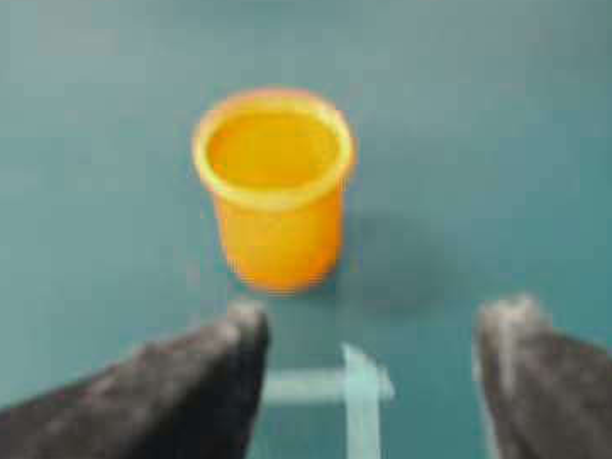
how far is it point (295, 307) to the tape square seen at (324, 444)
A rough figure will do. Answer in a sentence.
Answer:
A string stretched from point (295, 307) to the tape square seen at (324, 444) would measure 7 cm.
Does point (202, 265) lie beyond 20 cm of the camera? Reply YES or NO.
Answer:
YES
Depth of the tape square seen at (324, 444) from the viewer? A rough figure will do. Answer in a sentence.
Answer:
The camera sees the tape square seen at (324, 444) at a depth of 39 cm.
how far away is point (460, 236) from the camera in this shot
A rough figure will do. Answer in a sentence.
Answer:
Seen from the camera, point (460, 236) lies at a depth of 47 cm.
Guess how far point (295, 307) is from the lens. A rough figure will do. Answer in a sentence.
Answer:
The z-distance from the camera to point (295, 307) is 44 cm.
Which has the lower depth value, point (397, 173) or point (453, 402)? Answer in a sentence.
Answer:
Between point (397, 173) and point (453, 402), the one that comes first in depth is point (453, 402).
Guess how far point (467, 358) is from the lens. A rough figure will do. Answer in a sentence.
Answer:
The distance from the camera to point (467, 358) is 42 cm.
